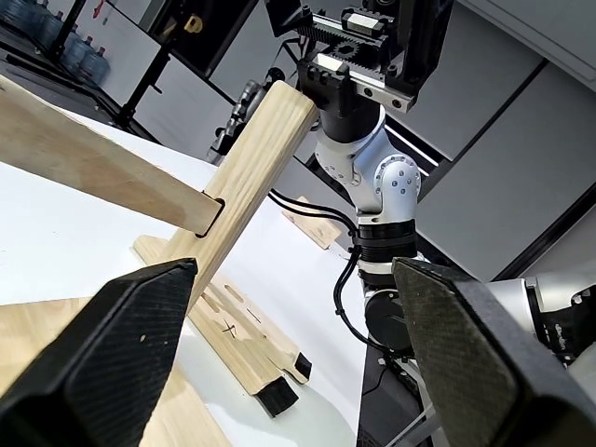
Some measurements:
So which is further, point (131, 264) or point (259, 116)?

point (131, 264)

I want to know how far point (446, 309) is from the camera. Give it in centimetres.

6.6cm

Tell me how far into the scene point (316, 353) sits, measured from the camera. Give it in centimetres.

41.3cm

